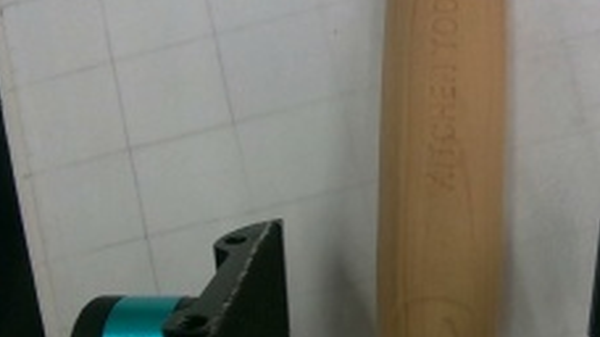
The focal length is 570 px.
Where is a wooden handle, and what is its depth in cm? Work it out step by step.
Location: (446, 14)
Endpoints: (383, 161), (501, 163)
Span in the image = sqrt((501 - 383)^2 + (163 - 161)^2) = 118 px
Physical span ≈ 2.0 cm
Distance from the camera = focal length * physical span / span in the image = 570 * 2.0 / 118 = 9.7 cm
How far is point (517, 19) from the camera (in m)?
0.118
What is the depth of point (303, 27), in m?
0.122
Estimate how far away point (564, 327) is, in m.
0.115
